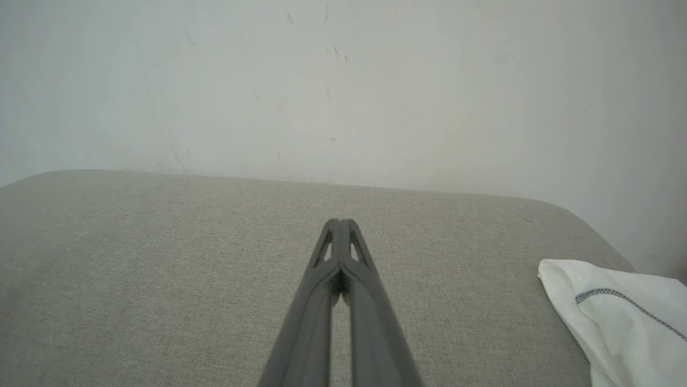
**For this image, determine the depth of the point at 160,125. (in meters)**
0.600 m.

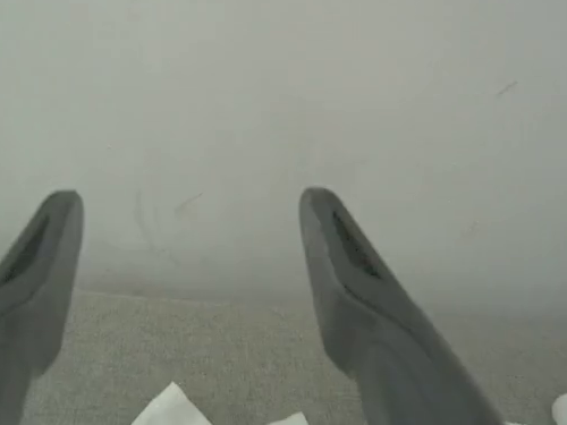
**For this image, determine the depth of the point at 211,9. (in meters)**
0.324 m.

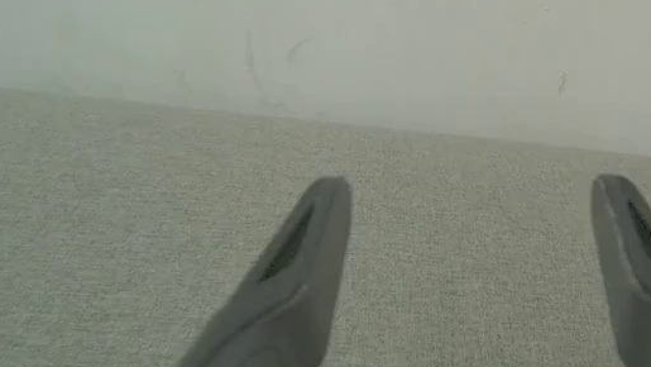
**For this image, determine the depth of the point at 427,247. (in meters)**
0.294 m.

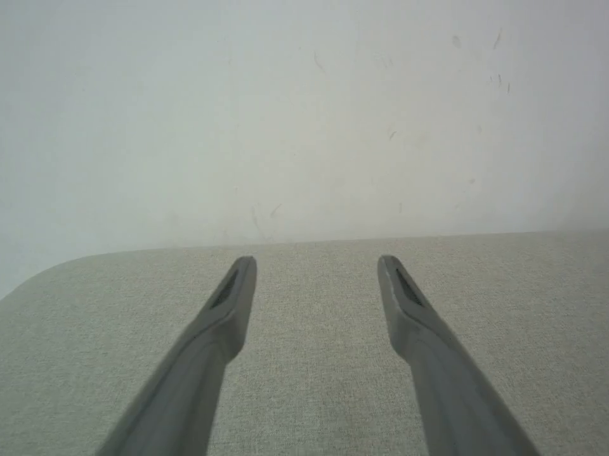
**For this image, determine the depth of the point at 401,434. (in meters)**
0.189 m.

